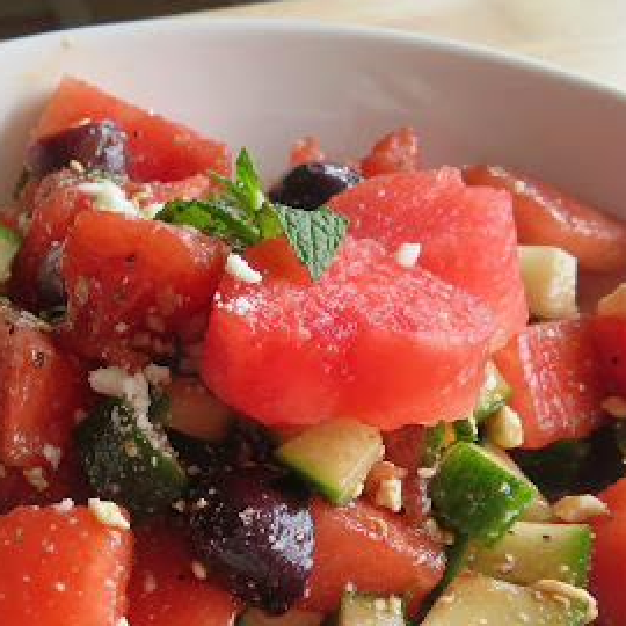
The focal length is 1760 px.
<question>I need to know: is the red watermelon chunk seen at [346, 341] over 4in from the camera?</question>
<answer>yes</answer>
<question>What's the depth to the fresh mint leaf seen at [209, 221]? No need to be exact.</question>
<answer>25cm</answer>
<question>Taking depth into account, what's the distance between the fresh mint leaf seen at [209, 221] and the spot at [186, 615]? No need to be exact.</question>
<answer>6cm</answer>
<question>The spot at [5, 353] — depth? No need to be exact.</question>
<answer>25cm</answer>
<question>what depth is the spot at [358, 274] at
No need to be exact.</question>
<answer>24cm</answer>
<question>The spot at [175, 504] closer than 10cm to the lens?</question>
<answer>no</answer>
